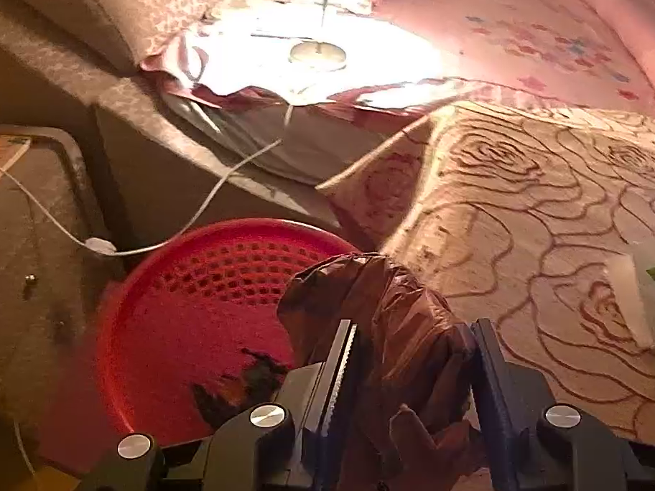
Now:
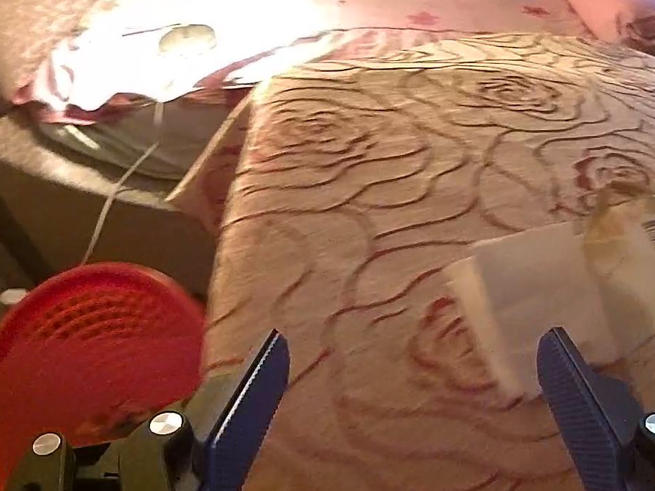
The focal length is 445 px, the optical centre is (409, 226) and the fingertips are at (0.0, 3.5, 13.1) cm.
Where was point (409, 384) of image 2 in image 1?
[581, 328]
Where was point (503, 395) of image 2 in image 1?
[637, 345]
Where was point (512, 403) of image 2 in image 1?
[642, 351]
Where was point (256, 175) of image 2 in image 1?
[463, 175]
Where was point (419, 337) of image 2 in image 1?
[586, 301]
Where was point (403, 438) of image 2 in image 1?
[577, 360]
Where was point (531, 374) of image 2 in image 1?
out of view
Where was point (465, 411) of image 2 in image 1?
[614, 351]
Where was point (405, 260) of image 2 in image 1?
[573, 253]
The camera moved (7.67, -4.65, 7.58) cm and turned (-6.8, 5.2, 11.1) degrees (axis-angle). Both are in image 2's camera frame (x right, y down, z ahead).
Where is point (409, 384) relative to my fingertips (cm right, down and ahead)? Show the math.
Same point in image 1: (581, 328)
Lens distortion: significant, but it mostly cancels in the depth
With the camera's turn undone = (581, 328) rotated by (6.8, -5.2, -11.1) degrees = (545, 242)
Disparity in y = 242 − 384 = -142 px
Pixels from centre = 242 − 226 = 16 px
Depth = (focal length × move down − pixels from centre × move ahead) ÷ disparity = (445 × (-4.65) − 16 × 7.58) ÷ (-142) = (-2069.25 − 121.28) ÷ (-142) = -2190.53 ÷ (-142) = 15.4 cm
Right of the camera ≈ 0.0 cm
Down from the camera ≈ 5.7 cm
From the fingertips = (right, down, depth) − fingertips = (0.0, 5.7, 15.4) − (0.0, 3.5, 13.1) = (0.0, 2.2, 2.3) cm
Between the fingers? no
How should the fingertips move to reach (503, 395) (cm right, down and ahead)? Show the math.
Same point in image 1: (637, 345)
Lens distortion: significant, but it mostly cancels in the depth
With the camera's turn undone = (637, 345) rotated by (6.8, -5.2, -11.1) degrees = (597, 247)
Disparity in y = 247 − 395 = -148 px
Pixels from centre = 247 − 226 = 21 px
Depth = (focal length × move down − pixels from centre × move ahead) ÷ disparity = (445 × (-4.65) − 21 × 7.58) ÷ (-148) = (-2069.25 − 159.18) ÷ (-148) = -2228.43 ÷ (-148) = 15.1 cm
Right of the camera ≈ 3.4 cm
Down from the camera ≈ 6.1 cm
From the fingertips = (right, down, depth) − fingertips = (3.4, 6.1, 15.1) − (0.0, 3.5, 13.1) = (3.4, 2.6, 2.0) cm
Between the fingers? no
